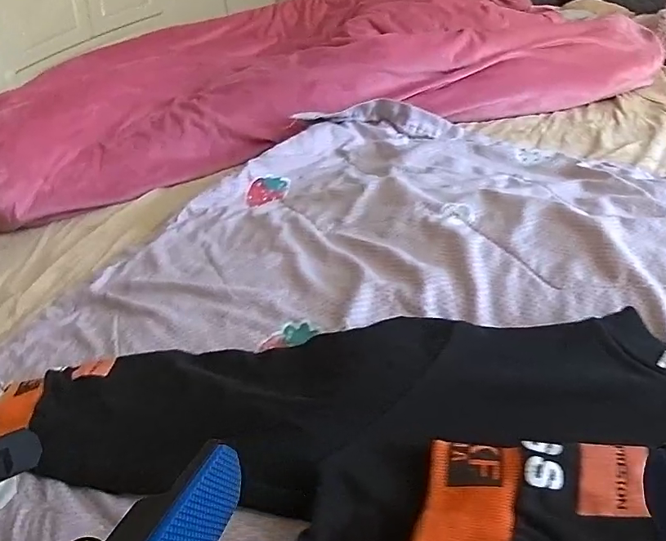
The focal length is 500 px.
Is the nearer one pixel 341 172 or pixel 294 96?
pixel 341 172

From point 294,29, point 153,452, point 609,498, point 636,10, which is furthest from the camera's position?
point 636,10

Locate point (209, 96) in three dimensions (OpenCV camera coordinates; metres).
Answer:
(-0.227, -0.303, 0.835)

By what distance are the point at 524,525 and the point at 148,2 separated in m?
2.52

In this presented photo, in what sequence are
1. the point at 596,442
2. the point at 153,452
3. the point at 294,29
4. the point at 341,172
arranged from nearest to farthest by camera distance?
the point at 596,442
the point at 153,452
the point at 341,172
the point at 294,29

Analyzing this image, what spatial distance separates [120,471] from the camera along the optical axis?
29.8 centimetres

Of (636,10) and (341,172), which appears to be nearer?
(341,172)

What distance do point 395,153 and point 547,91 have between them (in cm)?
36.4

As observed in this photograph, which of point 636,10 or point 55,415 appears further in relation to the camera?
point 636,10

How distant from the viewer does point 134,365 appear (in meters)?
0.39

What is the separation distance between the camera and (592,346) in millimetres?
303

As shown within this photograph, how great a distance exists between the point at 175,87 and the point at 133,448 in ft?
2.67

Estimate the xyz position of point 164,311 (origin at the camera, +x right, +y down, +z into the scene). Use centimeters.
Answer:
(-15.8, 3.5, 44.9)

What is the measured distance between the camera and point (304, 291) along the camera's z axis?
1.421 feet

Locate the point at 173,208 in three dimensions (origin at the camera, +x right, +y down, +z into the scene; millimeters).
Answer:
(-231, -89, 694)

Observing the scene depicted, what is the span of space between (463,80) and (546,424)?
0.68 meters

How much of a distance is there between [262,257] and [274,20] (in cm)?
86.1

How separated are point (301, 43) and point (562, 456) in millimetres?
1025

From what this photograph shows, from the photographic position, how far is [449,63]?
0.80 meters

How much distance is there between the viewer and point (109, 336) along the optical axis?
441 mm

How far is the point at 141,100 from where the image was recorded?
90.4 centimetres

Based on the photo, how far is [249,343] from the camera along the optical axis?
39.2 cm

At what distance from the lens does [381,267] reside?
435mm
